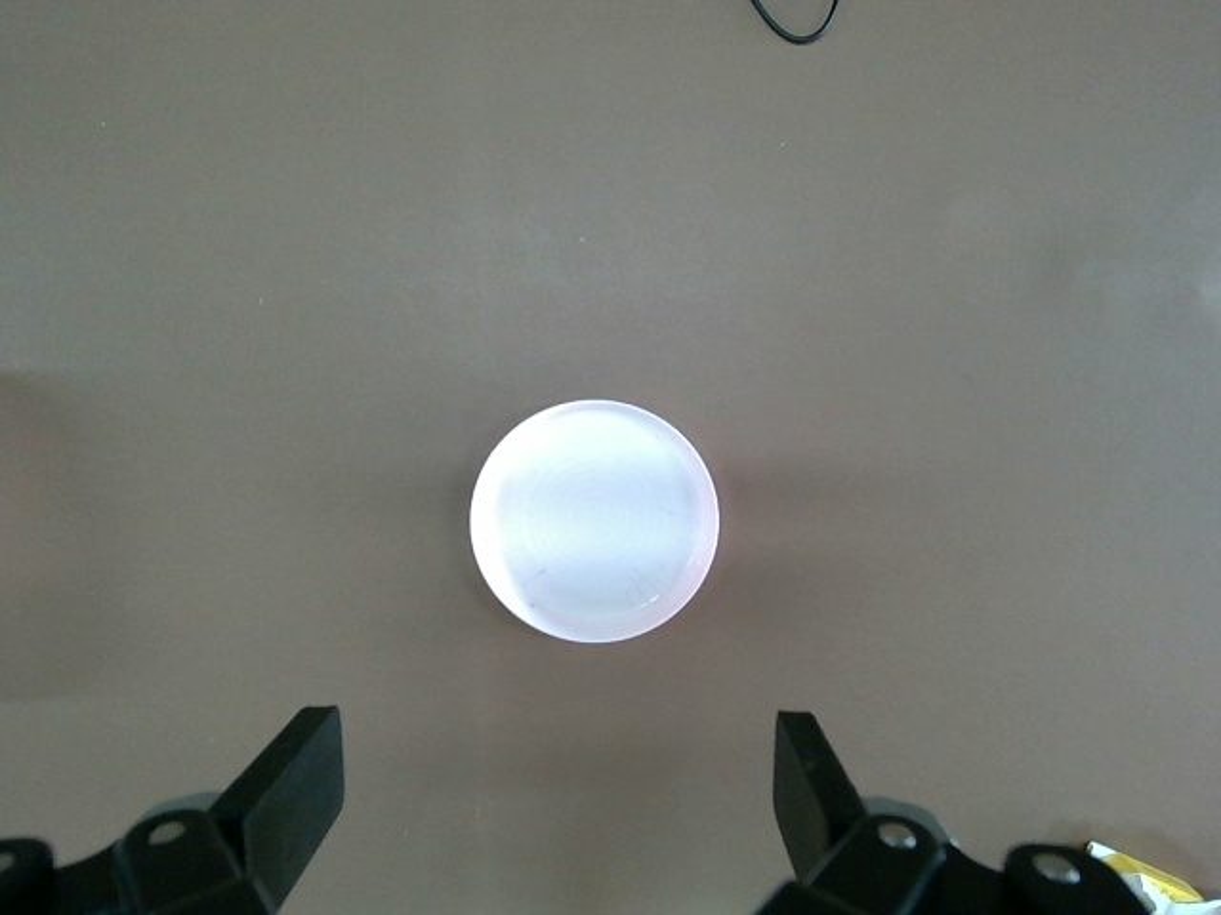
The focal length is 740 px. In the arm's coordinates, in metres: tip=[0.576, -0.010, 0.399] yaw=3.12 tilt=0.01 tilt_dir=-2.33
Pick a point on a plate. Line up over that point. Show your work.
Plate: pixel (596, 515)
Going straight down, the gripper lands at: (591, 484)
Error right in the image ≈ 0.004 m
Error up in the image ≈ -0.024 m
Image right, in the arm's axes = (cos(yaw), sin(yaw)) = (cos(3.12), sin(3.12)) = (-1.000, 0.022)
Image up, in the arm's axes = (-sin(yaw), cos(yaw)) = (-0.022, -1.000)
Move = error right × image right + error up × image up = 0.004 × (-1.000, 0.022) + (-0.024) × (-0.022, -1.000) = (-0.003, 0.024) m
Goal = tip + move = (0.576, -0.010) + (-0.003, 0.024) = (0.573, 0.014) m
Length of the move = √((-0.003)² + 0.024²) = 0.024 m
Lined up before moving (within 0.02 m)? 0.024 ≥ 0.02, so no
